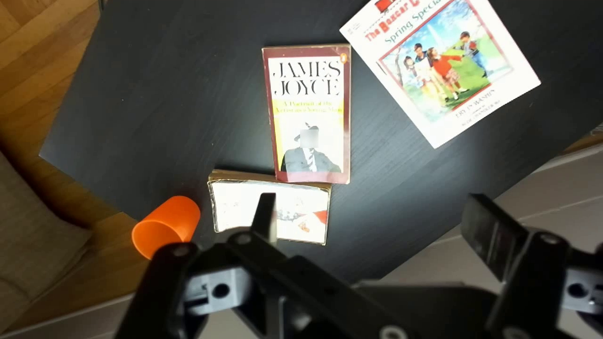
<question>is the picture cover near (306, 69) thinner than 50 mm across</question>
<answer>No.</answer>
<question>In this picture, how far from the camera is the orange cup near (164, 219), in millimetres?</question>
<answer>I'd estimate 477 mm.</answer>
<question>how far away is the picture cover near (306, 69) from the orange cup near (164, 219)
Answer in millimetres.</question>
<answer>It comes to 280 mm.</answer>
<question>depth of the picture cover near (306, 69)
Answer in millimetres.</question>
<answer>428 mm or so.</answer>
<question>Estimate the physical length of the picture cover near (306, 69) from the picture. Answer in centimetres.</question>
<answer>It's about 18.5 cm long.</answer>
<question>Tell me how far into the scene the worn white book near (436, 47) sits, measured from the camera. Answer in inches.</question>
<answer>15.4 in or so.</answer>
